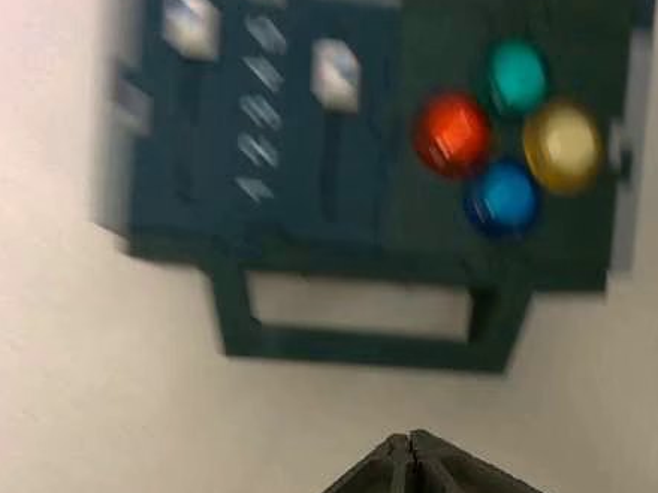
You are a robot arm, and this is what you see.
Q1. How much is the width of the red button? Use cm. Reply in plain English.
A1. I'd estimate 3.0 centimeters.

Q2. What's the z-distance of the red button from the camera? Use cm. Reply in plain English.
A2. It's 25.3 centimeters away.

